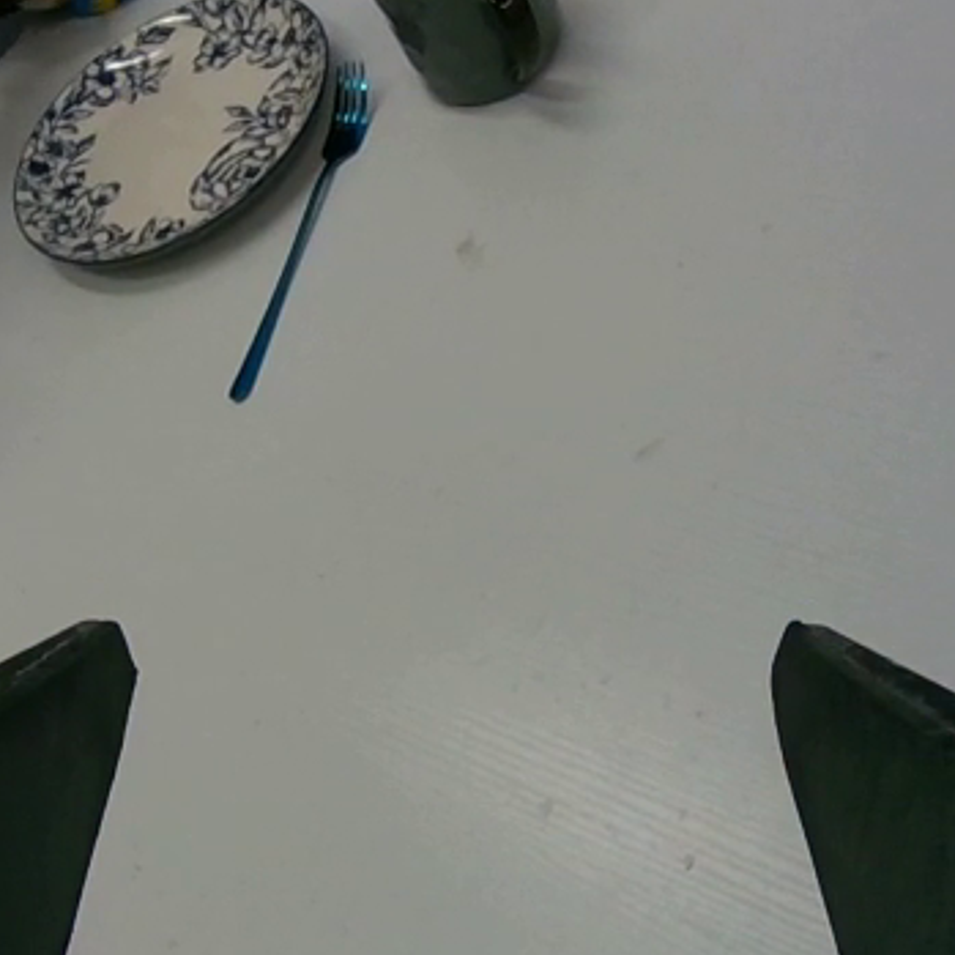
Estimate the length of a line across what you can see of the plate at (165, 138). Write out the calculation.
Actual span ≈ 21.2 cm
Edges: (49, 252), (299, 3)
Span in pixels = √((299 − 49)² + (252 − 3)²) = 353 px
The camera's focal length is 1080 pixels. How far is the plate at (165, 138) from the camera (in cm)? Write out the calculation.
Depth = focal length × actual span / span in pixels = 1080 × 21.2 / 353 = 64.9 cm
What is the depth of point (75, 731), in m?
0.128
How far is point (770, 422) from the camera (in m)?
0.419
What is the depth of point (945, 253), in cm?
42.8
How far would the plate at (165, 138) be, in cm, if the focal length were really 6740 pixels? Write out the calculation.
Depth = focal length × actual span / span in pixels = 6740 × 21.2 / 353 = 404.8 cm
